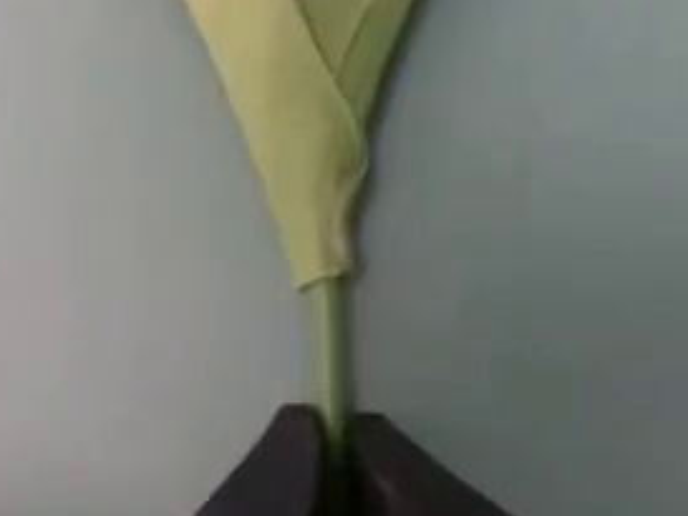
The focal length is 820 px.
<question>Compute the depth of the surface at <84, 76> in camera coordinates. Give it in mm. Digits only.</question>
<answer>102</answer>
<question>Check whether the distance from the camera to the green stem seen at <328, 348> is below 200 mm. Return a boolean.</question>
<answer>True</answer>
<question>How much distance separates the camera from the surface at <429, 454>? Give it in mm. Digits only.</question>
<answer>98</answer>
<question>Please give distance of the green stem seen at <328, 348> from the surface at <84, 76>. Give it in mm. Digits only.</question>
<answer>46</answer>
